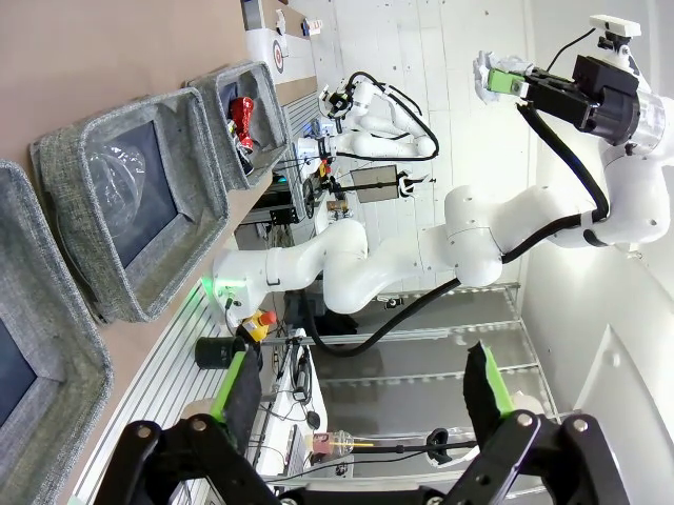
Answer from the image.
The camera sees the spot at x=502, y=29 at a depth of 294 cm.
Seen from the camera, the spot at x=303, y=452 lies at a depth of 119 cm.
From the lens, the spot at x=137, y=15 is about 43 cm away.
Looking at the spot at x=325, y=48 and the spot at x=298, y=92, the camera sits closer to the spot at x=298, y=92.
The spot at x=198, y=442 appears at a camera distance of 9 cm.
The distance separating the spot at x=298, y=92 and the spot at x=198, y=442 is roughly 234 cm.
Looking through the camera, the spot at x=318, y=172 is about 242 cm away.
